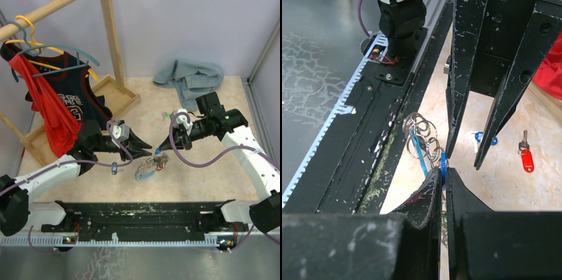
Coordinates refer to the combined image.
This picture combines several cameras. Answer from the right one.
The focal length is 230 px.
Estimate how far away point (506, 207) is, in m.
0.419
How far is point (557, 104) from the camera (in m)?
0.487
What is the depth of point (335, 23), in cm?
58.4
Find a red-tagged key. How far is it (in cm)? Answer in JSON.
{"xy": [526, 158], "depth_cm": 46.2}
